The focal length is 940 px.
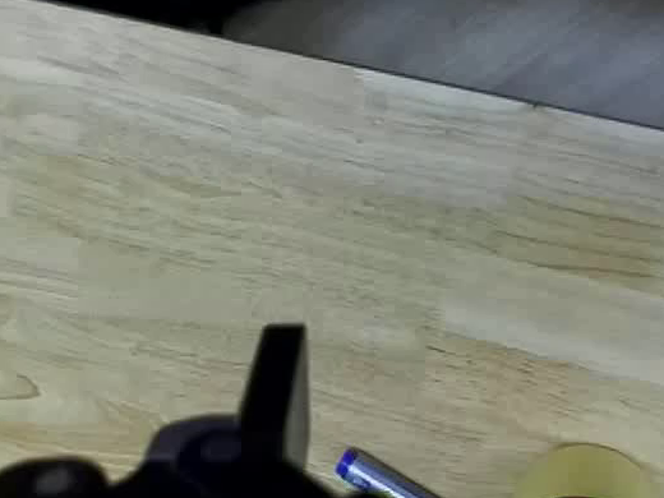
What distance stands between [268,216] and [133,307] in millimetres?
110

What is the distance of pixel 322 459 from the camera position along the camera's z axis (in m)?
0.585

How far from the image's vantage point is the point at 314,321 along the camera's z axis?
56.9 centimetres

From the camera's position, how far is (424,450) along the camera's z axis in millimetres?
565

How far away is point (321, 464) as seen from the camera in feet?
1.924

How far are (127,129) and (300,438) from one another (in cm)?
46.3

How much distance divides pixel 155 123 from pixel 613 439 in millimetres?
329

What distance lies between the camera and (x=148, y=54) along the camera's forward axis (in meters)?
0.566

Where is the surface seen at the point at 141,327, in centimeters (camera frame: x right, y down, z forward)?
(-12.0, 5.0, 60.2)

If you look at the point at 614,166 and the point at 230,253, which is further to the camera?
the point at 230,253

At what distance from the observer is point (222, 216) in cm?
57.2

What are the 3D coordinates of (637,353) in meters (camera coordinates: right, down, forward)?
(0.173, 0.059, 0.518)

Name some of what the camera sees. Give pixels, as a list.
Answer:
- pen (405, 497)

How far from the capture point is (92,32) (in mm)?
574

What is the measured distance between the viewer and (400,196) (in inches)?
21.22

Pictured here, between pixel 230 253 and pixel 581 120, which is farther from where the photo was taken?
pixel 230 253

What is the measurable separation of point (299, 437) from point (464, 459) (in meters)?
0.436

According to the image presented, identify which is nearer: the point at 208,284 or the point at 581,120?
the point at 581,120
